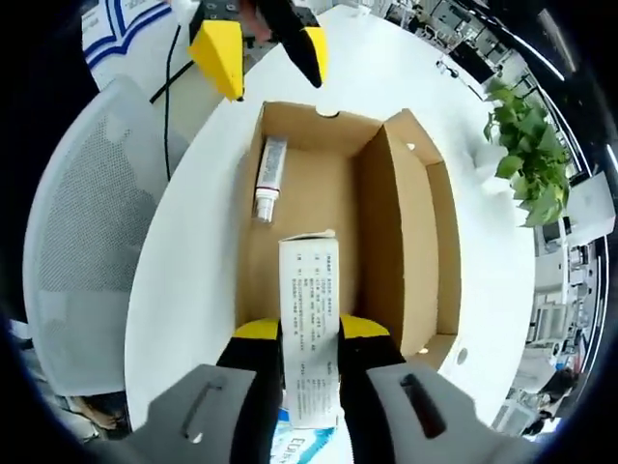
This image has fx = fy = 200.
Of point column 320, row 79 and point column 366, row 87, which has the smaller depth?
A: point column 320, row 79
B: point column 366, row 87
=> A
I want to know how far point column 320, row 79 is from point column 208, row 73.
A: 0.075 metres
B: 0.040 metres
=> A
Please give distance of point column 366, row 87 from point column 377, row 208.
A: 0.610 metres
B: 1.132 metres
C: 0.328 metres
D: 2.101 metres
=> C
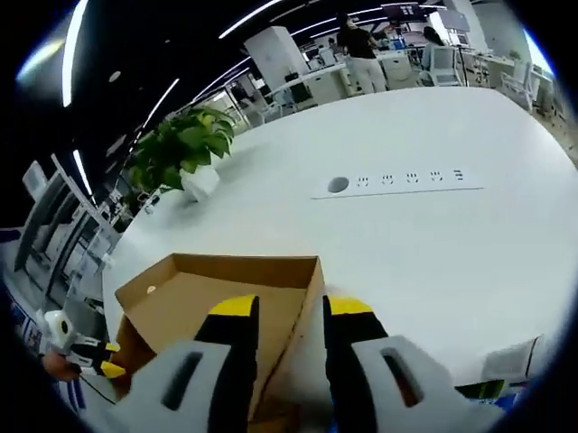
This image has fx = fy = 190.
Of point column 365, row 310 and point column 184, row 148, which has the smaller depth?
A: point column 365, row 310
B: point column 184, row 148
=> A
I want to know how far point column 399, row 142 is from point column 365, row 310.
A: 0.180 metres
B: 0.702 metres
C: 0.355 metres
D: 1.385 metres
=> C
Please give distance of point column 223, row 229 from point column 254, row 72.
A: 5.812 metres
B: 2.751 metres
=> A
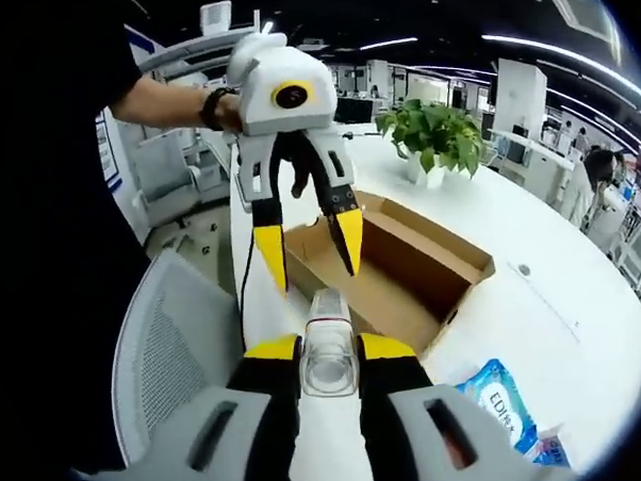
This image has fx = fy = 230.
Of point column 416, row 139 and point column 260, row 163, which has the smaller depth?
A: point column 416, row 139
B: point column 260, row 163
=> B
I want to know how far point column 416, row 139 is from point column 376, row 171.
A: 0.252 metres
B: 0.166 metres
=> A
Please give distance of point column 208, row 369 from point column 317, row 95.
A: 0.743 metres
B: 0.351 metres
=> B
